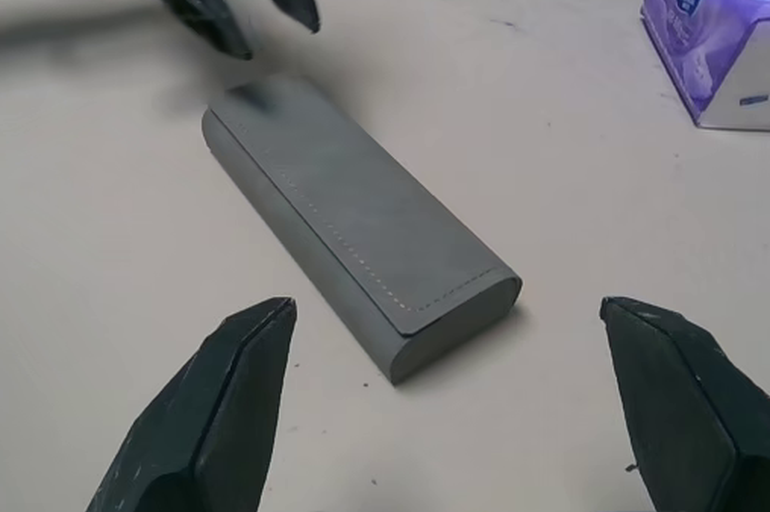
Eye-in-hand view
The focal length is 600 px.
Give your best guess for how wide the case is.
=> 5.6 centimeters
